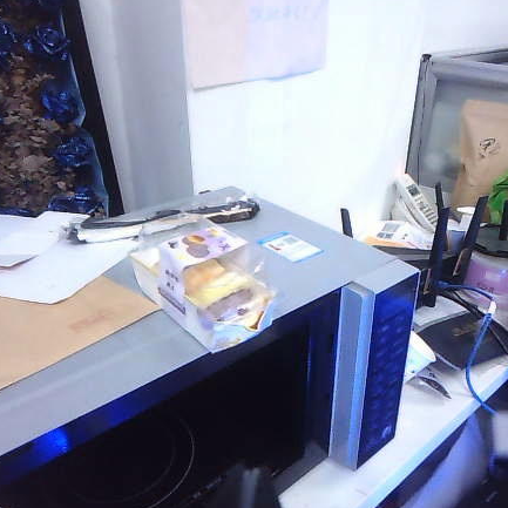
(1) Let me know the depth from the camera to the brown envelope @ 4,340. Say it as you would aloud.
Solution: forty-one centimetres
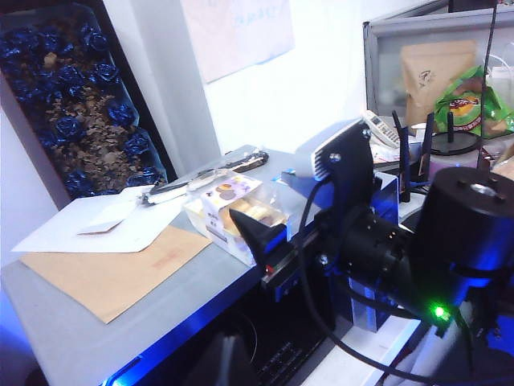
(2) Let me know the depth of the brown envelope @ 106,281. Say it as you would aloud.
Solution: forty centimetres
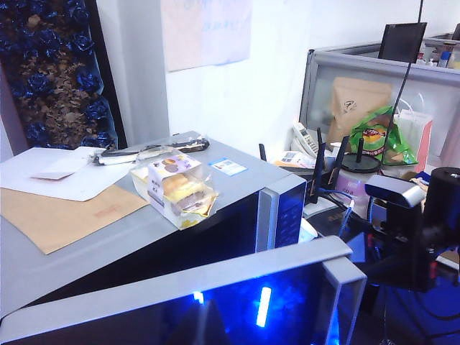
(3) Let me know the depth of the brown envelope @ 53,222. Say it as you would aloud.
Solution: forty-two centimetres
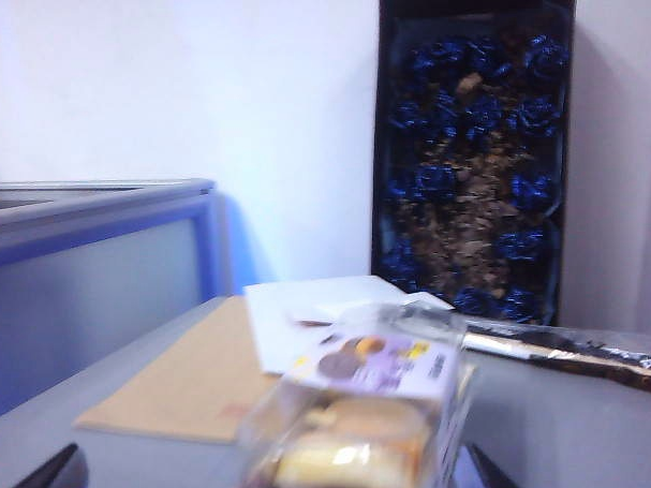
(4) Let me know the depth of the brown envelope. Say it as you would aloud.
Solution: thirty centimetres
